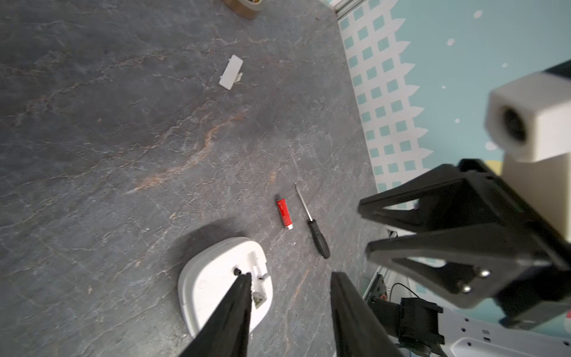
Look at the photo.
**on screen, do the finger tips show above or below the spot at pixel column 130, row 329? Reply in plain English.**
The finger tips appear above the spot at pixel column 130, row 329 in the image.

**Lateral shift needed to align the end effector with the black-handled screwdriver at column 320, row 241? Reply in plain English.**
Measured sideways from the fingers, the position of the black-handled screwdriver at column 320, row 241 is 5.9 centimeters to the right.

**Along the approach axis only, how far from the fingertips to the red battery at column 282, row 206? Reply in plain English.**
The gripper's remaining advance to be level with the red battery at column 282, row 206 is 19.6 centimeters.

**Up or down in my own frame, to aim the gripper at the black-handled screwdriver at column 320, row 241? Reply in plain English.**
In gripper coordinates, pointing straight at the black-handled screwdriver at column 320, row 241 requires the gripper to move down.

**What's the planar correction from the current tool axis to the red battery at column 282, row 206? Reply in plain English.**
To line the gripper up with the red battery at column 282, row 206 in its own frame, it should move 0.8 centimeters to the left and 9.7 centimeters down.

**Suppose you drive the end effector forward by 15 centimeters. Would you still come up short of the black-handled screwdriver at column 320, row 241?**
Yep

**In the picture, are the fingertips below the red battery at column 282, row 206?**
Yep.

